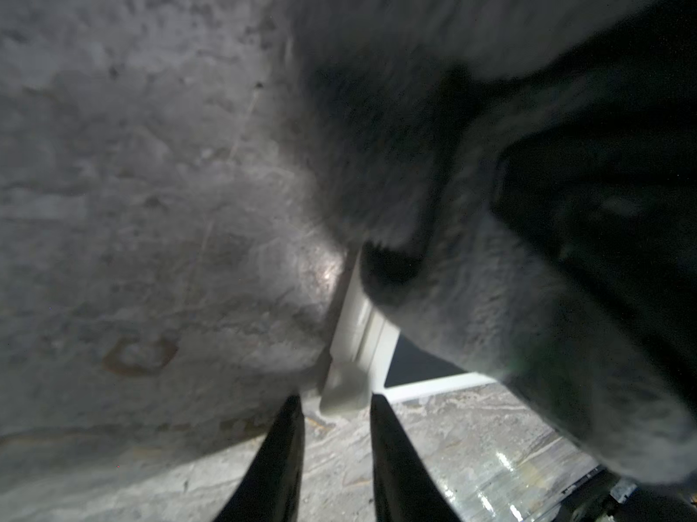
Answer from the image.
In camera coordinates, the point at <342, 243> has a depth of 7.9 cm.
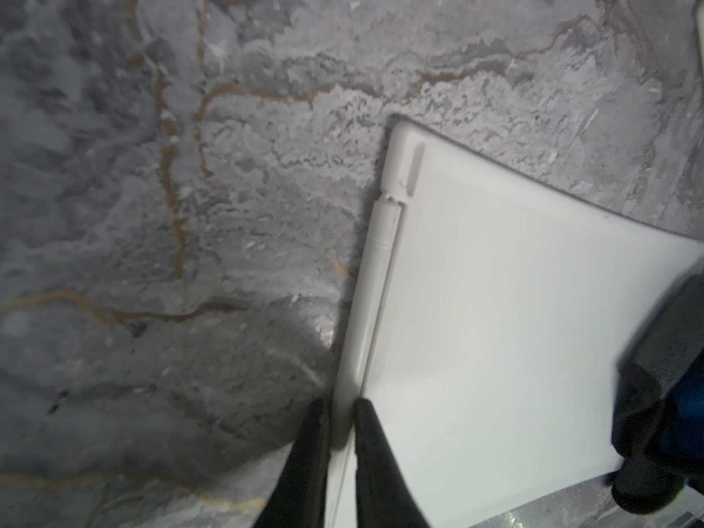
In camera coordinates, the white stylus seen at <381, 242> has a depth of 8.4 cm.
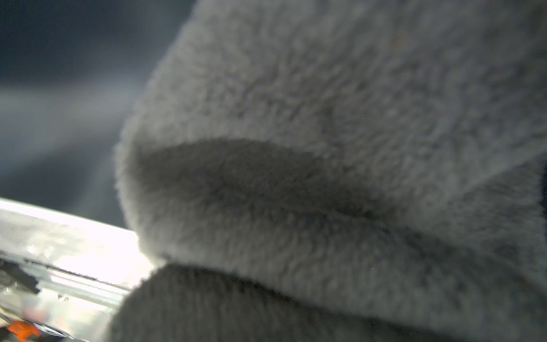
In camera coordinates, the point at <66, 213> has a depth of 11.0 cm.
